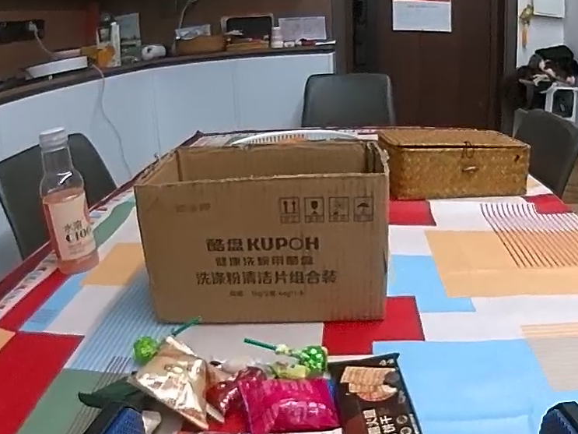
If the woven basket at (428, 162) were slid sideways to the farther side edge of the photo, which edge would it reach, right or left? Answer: left
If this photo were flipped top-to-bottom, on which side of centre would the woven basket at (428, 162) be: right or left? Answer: right
